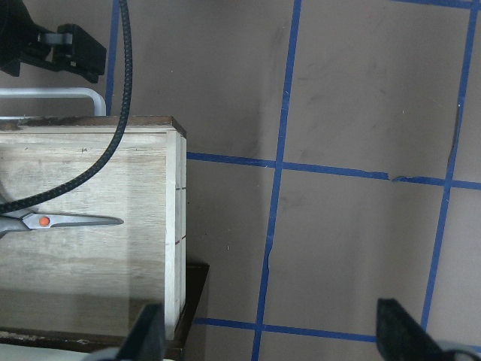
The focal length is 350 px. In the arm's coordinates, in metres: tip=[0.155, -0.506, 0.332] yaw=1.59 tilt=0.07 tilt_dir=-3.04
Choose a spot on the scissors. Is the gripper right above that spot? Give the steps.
Scissors: at (24, 219)
Spot straight below the gripper: (254, 214)
Offset right in the image ≈ -0.249 m
Offset up in the image ≈ 0.014 m
Image right, in the arm's axes = (cos(yaw), sin(yaw)) = (cos(1.59), sin(1.59)) = (-0.019, 1.000)
Image up, in the arm's axes = (-sin(yaw), cos(yaw)) = (-1.000, -0.019)
Move = offset right · image right + offset up · image up = -0.249 · (-0.019, 1.000) + 0.014 · (-1.000, -0.019) = (-0.009, -0.249) m
New position = tip + move = (0.155, -0.506) + (-0.009, -0.249) = (0.146, -0.755) m
Distance to move = √((-0.009)² + (-0.249)²) = 0.249 m
Lined up (within 0.02 m)? 0.249 ≥ 0.02, so no
